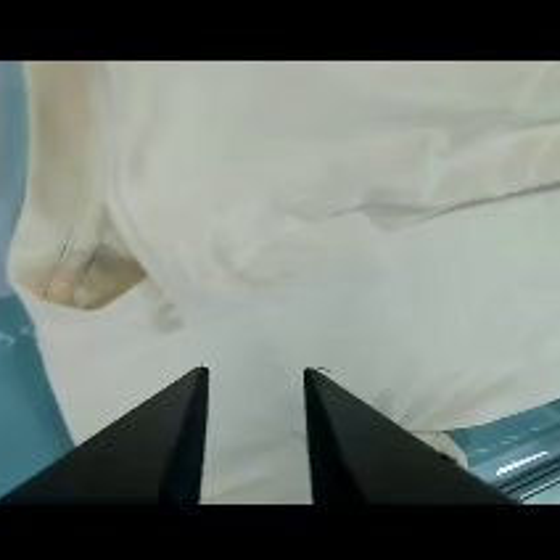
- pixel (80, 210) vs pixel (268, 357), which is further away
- Pixel (268, 357).
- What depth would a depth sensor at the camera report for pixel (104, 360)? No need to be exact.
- 27 cm.
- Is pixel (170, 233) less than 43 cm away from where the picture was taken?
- Yes.
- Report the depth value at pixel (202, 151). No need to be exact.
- 24 cm.
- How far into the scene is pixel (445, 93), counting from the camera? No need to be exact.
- 29 cm.
